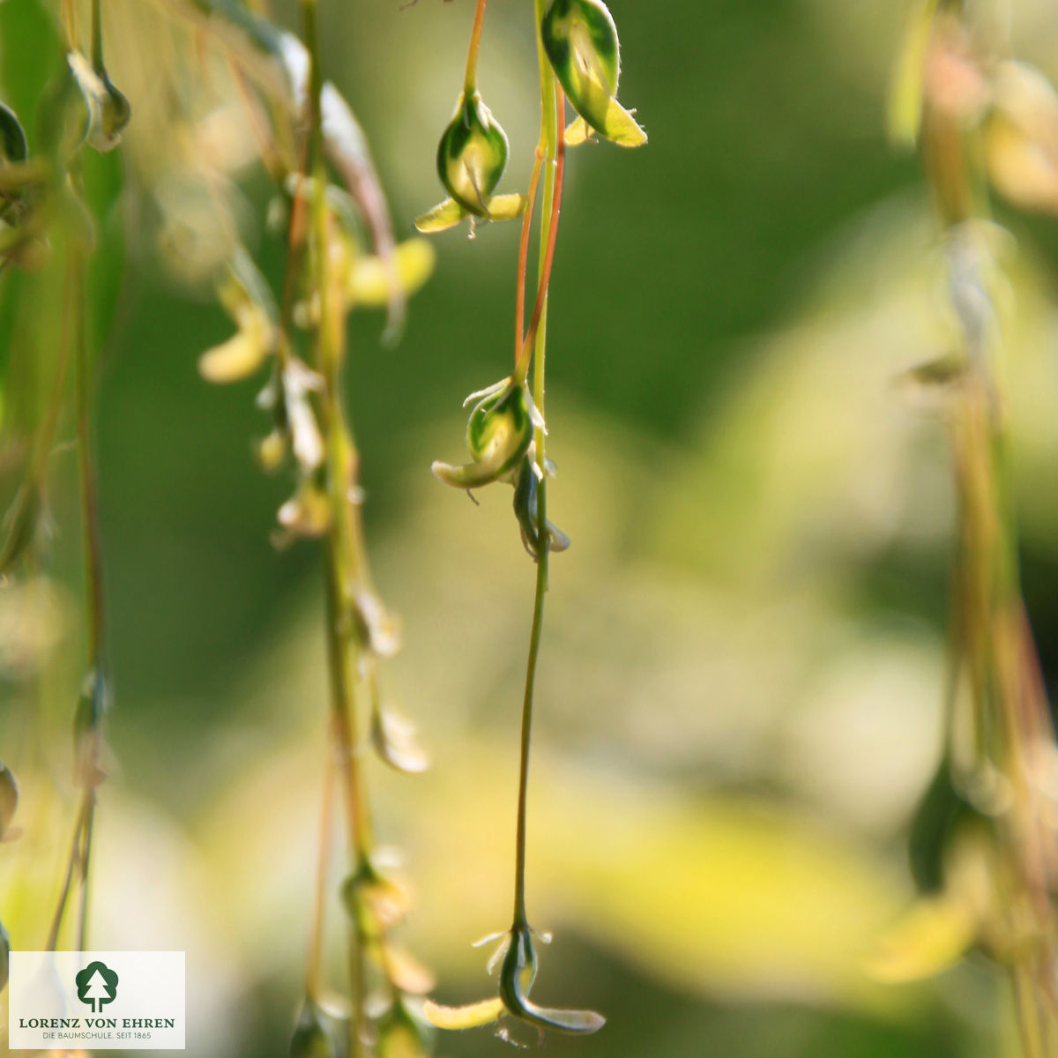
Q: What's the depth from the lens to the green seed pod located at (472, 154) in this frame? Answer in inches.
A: 3.3 in.
